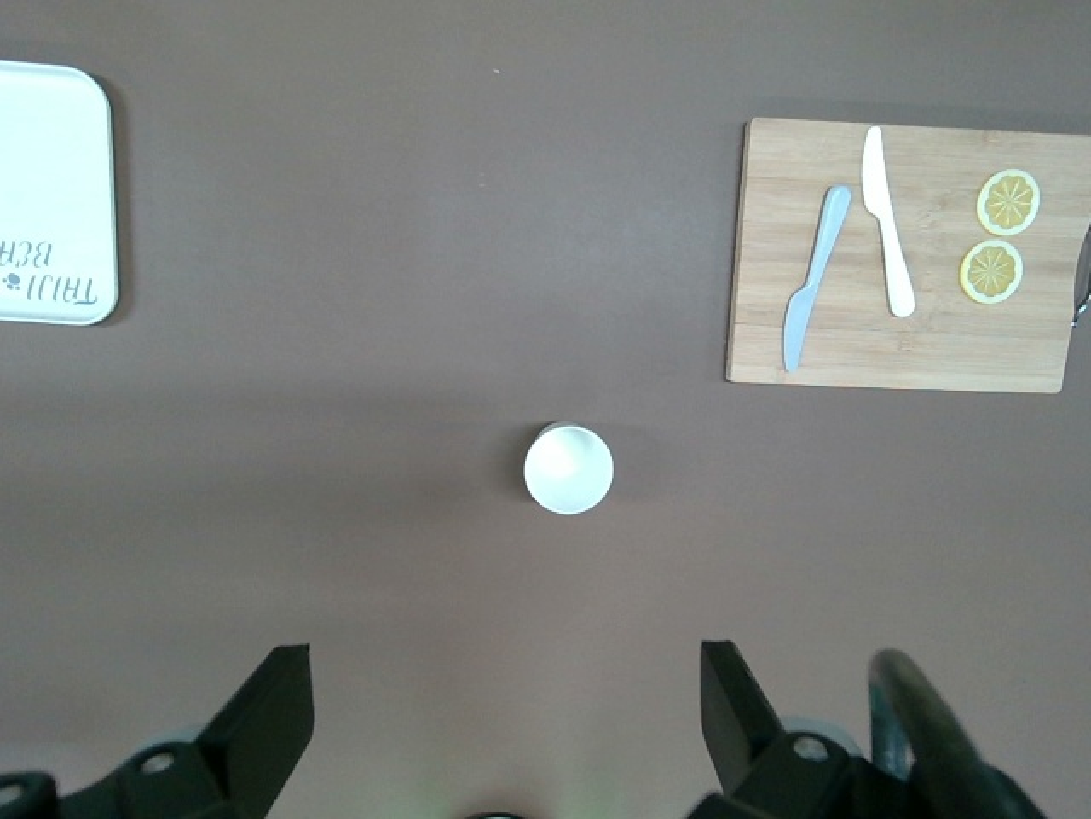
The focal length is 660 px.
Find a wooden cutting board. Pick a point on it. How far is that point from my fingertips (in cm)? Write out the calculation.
Where the fingertips would meet: pixel (505, 652), depth ≈ 16.4 cm
Wooden cutting board: pixel (960, 342), depth ≈ 63.5 cm
Forward = object depth − fingertip depth = 63.5 − 16.4 = 47.1 cm
Right of the fingertips ≈ 41.0 cm
Down from the fingertips ≈ -12.8 cm
Distance = √(forward² + right² + down²) = √(47.1² + 41.0² + (-12.8)²) = 63.7 cm
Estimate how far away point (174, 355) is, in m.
0.617
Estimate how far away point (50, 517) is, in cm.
63.7
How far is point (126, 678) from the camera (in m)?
0.667
